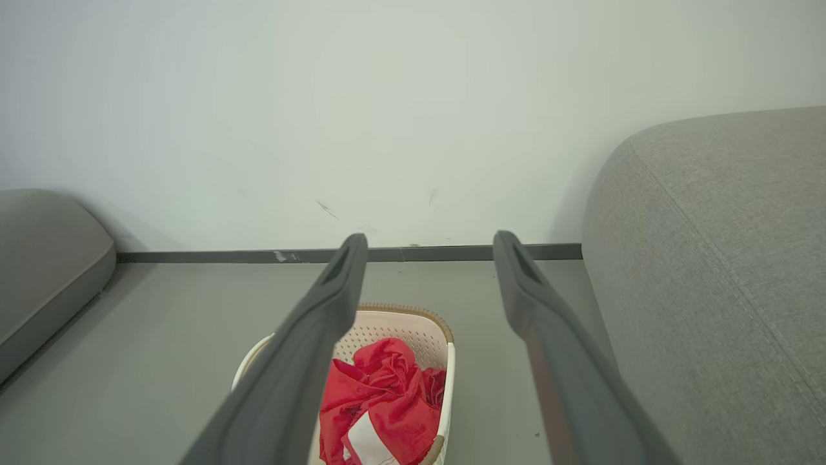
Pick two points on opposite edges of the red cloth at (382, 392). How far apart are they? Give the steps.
Physical size ≈ 13.9 cm
Endpoints: (382, 340), (382, 442)
Size in pixels = 442 − 340 = 102 px
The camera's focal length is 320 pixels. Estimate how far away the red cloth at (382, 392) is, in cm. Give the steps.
Distance from the camera = focal length × physical size ÷ size in pixels = 320 × 13.9 ÷ 102 = 43.6 cm
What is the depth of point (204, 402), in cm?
60.1
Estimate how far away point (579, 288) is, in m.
0.628
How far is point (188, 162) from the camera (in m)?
0.717
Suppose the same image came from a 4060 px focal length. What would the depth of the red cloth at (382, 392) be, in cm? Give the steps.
Distance from the camera = focal length × physical size ÷ size in pixels = 4060 × 13.9 ÷ 102 = 553.3 cm
